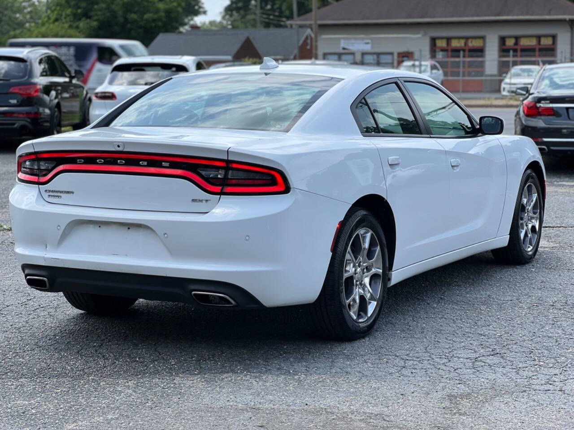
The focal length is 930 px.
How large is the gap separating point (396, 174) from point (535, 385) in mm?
1492

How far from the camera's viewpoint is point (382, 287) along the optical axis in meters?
5.20

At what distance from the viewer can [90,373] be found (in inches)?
175

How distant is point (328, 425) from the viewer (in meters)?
3.76

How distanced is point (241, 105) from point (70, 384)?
1866 millimetres

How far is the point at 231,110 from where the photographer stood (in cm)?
527

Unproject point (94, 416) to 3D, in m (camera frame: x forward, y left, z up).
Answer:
(3.86, 0.80, -0.84)

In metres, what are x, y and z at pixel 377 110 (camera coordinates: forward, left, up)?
(5.48, -0.53, 0.61)

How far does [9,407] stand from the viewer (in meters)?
3.99

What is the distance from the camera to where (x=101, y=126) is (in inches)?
215

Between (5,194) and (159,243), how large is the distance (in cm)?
741

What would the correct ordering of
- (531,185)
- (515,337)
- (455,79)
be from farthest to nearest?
(455,79) > (531,185) > (515,337)

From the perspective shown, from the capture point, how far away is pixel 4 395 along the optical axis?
4.16 m

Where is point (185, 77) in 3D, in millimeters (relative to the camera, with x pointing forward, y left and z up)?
(5891, 639, 868)

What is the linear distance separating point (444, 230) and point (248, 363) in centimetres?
182

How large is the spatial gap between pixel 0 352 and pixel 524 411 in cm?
264

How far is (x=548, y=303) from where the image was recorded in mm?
5867

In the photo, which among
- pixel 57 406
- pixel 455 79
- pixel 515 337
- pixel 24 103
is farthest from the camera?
pixel 455 79

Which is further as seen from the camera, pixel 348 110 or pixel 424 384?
pixel 348 110

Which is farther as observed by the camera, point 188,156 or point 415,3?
point 415,3

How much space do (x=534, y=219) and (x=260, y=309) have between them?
107 inches

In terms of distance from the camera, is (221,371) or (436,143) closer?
(221,371)

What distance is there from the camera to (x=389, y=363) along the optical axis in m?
4.61
